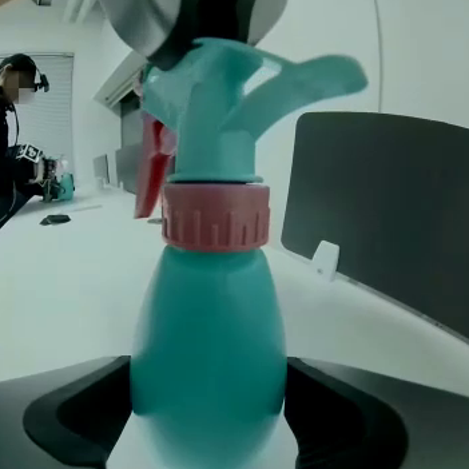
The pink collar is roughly 2.2 centimeters across.
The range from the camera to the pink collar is 6.5 centimeters.
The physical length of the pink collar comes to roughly 3.8 centimeters.
